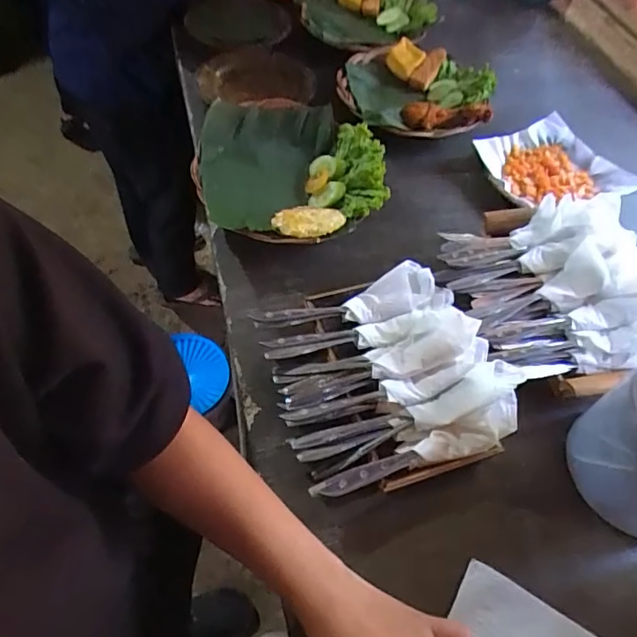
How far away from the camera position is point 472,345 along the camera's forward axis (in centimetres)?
50.5

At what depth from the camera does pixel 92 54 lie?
3.354ft

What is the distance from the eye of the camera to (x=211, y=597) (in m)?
1.289

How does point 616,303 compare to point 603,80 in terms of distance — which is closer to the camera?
point 616,303

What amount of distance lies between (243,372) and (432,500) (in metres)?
0.230

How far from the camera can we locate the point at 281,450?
0.479 m

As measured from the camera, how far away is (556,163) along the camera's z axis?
2.425ft

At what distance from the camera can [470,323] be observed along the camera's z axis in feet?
1.675

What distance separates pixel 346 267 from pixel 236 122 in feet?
0.871

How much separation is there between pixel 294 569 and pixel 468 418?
8.17 inches

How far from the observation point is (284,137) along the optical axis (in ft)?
2.379

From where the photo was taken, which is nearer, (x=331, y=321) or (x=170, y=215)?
(x=331, y=321)

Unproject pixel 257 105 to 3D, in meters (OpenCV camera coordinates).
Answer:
(-0.091, -0.316, 0.737)

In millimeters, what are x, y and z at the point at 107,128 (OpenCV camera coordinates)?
(-507, -459, 1197)

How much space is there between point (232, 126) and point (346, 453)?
48.4 centimetres

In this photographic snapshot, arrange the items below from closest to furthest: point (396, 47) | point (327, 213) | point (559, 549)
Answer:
1. point (559, 549)
2. point (327, 213)
3. point (396, 47)

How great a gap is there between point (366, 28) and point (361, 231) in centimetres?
54.1

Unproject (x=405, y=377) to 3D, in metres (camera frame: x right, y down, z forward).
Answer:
(0.088, 0.060, 0.504)

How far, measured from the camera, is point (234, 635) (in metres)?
1.265

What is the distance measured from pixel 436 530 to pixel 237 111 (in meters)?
0.572

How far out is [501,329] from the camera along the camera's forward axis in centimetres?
53.2

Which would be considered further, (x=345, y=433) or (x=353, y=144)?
(x=353, y=144)

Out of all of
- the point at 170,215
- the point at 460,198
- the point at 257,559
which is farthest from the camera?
the point at 170,215
